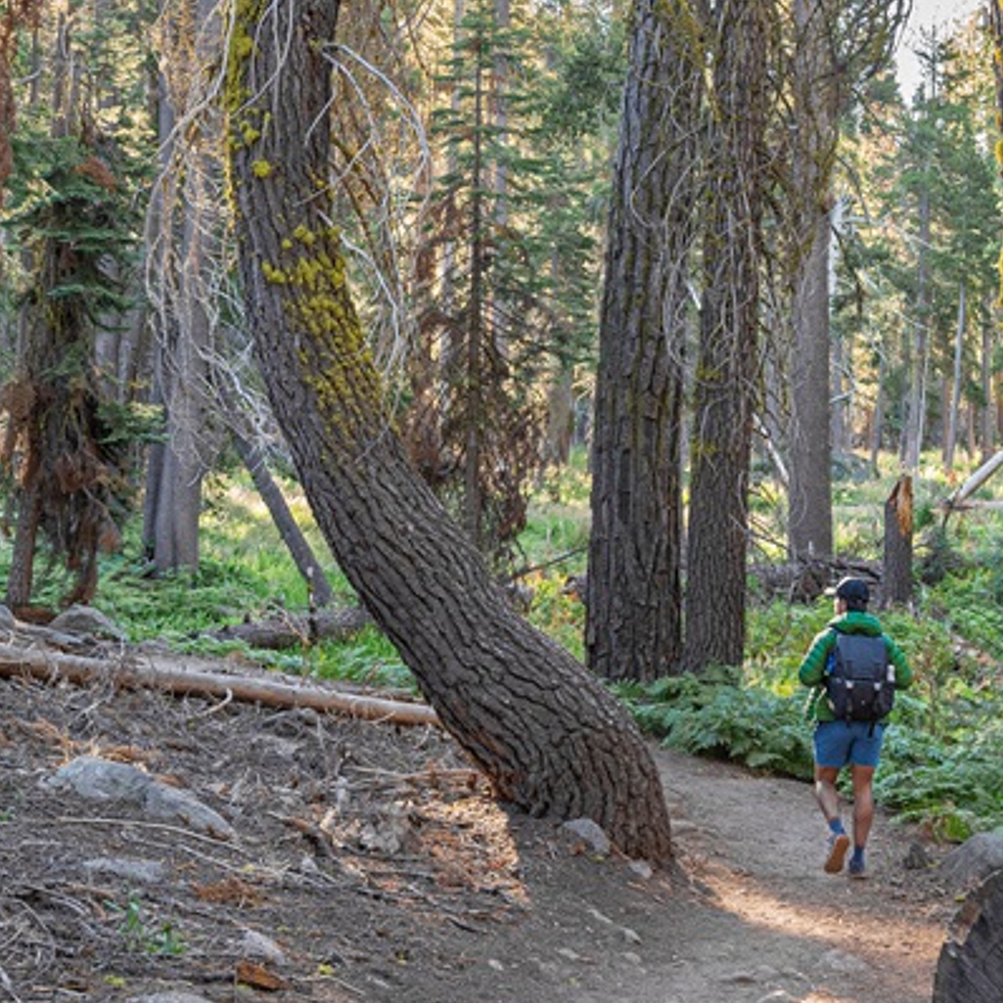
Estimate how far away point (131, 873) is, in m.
5.60
